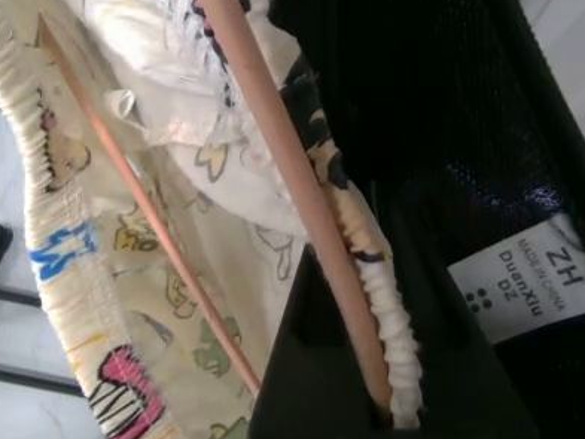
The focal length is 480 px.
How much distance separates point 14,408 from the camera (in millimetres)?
933

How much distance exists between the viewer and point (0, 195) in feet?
3.511

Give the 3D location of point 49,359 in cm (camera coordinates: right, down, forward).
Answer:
(-47.3, 27.4, 97.2)

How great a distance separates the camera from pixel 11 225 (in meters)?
1.052

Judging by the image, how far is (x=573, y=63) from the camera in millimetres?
791

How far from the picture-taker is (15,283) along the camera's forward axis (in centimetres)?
101.1

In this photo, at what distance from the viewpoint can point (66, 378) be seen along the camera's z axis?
3.155 feet

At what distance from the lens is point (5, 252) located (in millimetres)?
1023

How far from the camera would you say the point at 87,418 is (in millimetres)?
944

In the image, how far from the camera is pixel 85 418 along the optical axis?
0.944 m
